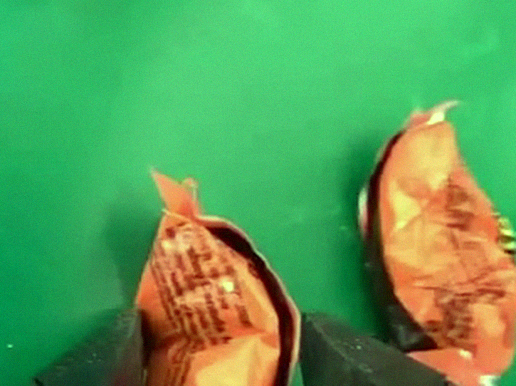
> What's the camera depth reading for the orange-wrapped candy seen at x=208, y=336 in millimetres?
It's roughly 93 millimeters from the lens.
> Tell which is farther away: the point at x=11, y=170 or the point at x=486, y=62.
The point at x=486, y=62 is the farther one.
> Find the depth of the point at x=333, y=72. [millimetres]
The camera is 144 millimeters from the point at x=333, y=72.
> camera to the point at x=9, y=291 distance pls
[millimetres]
Close to 95 millimeters.
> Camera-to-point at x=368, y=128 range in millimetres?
Its depth is about 146 millimeters.
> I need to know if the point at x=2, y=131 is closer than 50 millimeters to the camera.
No
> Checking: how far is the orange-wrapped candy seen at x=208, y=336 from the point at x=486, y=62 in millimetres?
Straight line: 125 millimeters.
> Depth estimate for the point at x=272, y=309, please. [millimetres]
99 millimeters.
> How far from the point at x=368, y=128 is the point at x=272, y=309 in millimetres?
Close to 65 millimeters.
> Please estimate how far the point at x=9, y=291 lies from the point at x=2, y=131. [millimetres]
Estimated: 31 millimeters.
